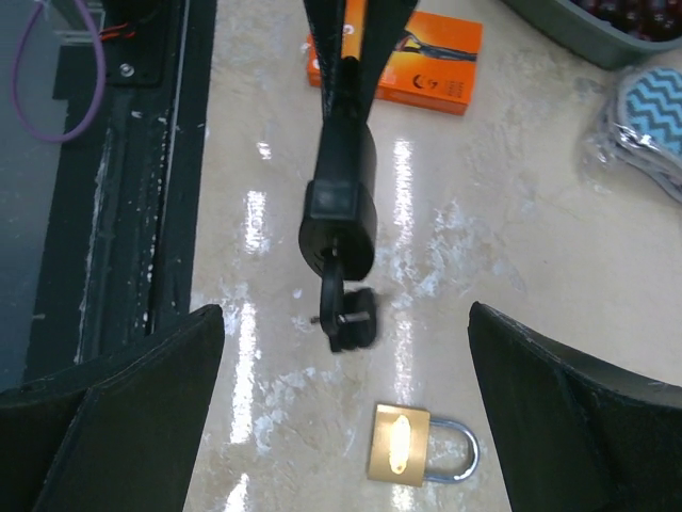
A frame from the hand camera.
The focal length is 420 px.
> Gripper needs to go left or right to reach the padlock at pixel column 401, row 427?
That's right.
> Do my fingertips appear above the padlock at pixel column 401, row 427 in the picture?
Yes.
